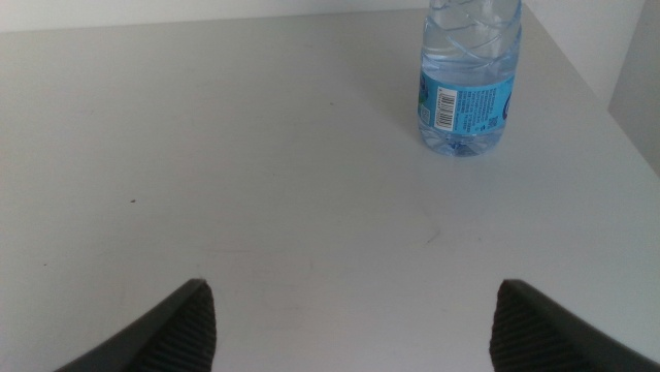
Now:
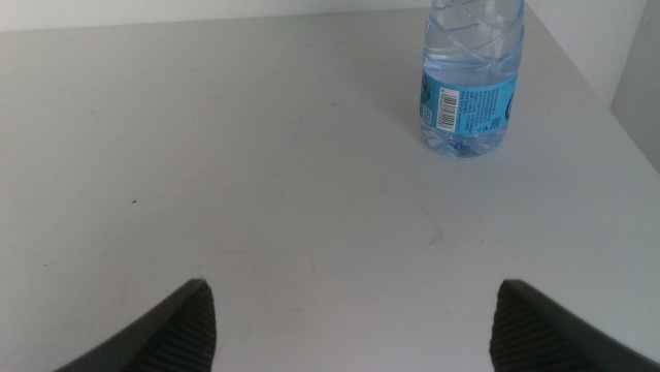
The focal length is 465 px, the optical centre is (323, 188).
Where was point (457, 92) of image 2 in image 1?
[455, 92]
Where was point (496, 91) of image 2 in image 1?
[494, 91]
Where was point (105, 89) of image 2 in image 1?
[104, 89]
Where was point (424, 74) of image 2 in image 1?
[422, 74]
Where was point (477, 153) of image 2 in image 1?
[475, 152]
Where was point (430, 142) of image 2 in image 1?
[428, 141]
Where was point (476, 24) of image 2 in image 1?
[474, 24]
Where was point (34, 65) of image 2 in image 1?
[33, 65]
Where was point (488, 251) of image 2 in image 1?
[485, 250]
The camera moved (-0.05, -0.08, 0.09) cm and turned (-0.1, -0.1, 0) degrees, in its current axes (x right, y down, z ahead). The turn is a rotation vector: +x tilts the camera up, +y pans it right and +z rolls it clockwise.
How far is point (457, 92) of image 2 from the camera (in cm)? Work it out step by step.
In image 1: (455, 92)
Lens distortion: small
Without the rotation = (455, 92) rotated by (0.1, 0.1, 0) degrees = (456, 91)
Shift in x = 456 - 457 = -1 px, too small to triangulate
Estimated depth: about 30.8 cm
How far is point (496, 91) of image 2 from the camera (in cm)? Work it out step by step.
In image 1: (494, 91)
Lens distortion: small
Without the rotation = (494, 91) rotated by (0.1, 0.1, 0) degrees = (495, 90)
Shift in x = 495 - 496 = -1 px, too small to triangulate
Estimated depth: about 30.7 cm
